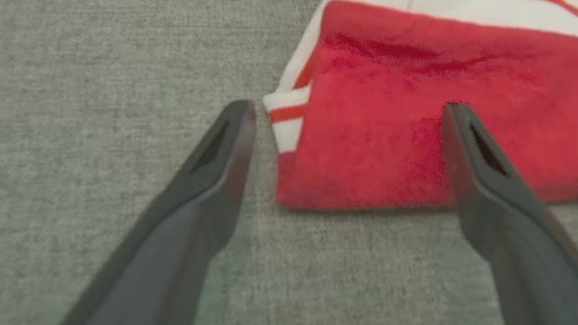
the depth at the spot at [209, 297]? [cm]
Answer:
10.0 centimetres
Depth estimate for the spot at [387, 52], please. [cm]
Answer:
11.0 centimetres
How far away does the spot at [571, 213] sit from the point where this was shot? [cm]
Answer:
11.7 centimetres
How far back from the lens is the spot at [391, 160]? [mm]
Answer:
108 millimetres
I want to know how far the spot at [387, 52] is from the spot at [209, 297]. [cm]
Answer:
6.9 centimetres
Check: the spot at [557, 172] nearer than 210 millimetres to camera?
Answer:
yes
